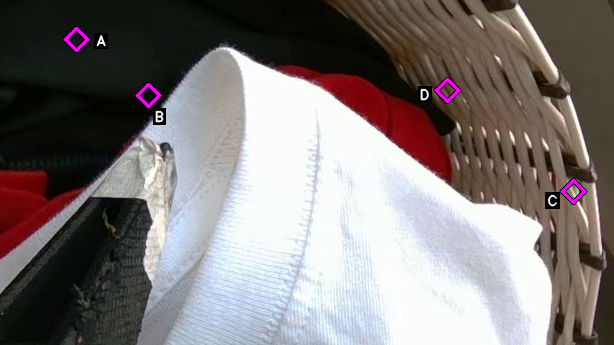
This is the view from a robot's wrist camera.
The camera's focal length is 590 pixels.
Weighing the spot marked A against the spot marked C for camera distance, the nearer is the spot marked A.
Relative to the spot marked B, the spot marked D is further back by seven centimetres.
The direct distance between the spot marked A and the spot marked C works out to seventeen centimetres.
